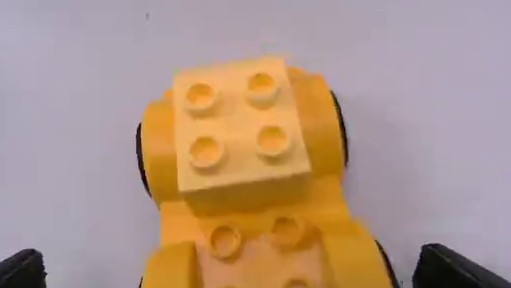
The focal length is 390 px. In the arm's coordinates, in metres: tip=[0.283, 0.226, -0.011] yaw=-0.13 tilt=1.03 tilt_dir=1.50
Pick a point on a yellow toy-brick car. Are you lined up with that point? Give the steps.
Yellow toy-brick car: pixel (264, 271)
Where the gripper would land if it went straight down: (232, 270)
Error right in the picture ≈ 0.008 m
Error up in the picture ≈ -0.001 m
Picture right, in the arm's axes = (cos(yaw), sin(yaw)) = (cos(-0.13), sin(-0.13)) = (0.992, -0.130)
Picture up, in the arm's axes = (-sin(yaw), cos(yaw)) = (0.130, 0.992)
Move = error right × picture right + error up × picture up = 0.008 × (0.992, -0.130) + (-0.001) × (0.130, 0.992) = (0.008, -0.002) m
Goal = tip + move = (0.283, 0.226) + (0.008, -0.002) = (0.291, 0.224) m
Distance to move = √(0.008² + (-0.002)²) = 0.008 m
Lined up (within 0.02 m)? 0.008 < 0.02, so yes
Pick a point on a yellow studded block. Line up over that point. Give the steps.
Yellow studded block: pixel (238, 126)
Where the gripper would land if it went straight down: (232, 270)
Error right in the picture ≈ 0.004 m
Error up in the picture ≈ 0.031 m
Picture right, in the arm's axes = (cos(yaw), sin(yaw)) = (cos(-0.13), sin(-0.13)) = (0.992, -0.130)
Picture up, in the arm's axes = (-sin(yaw), cos(yaw)) = (0.130, 0.992)
Move = error right × picture right + error up × picture up = 0.004 × (0.992, -0.130) + 0.031 × (0.130, 0.992) = (0.008, 0.030) m
Goal = tip + move = (0.283, 0.226) + (0.008, 0.030) = (0.291, 0.256) m
Distance to move = √(0.008² + 0.030²) = 0.031 m
Already lined up (within 0.02 m)? 0.031 ≥ 0.02, so no
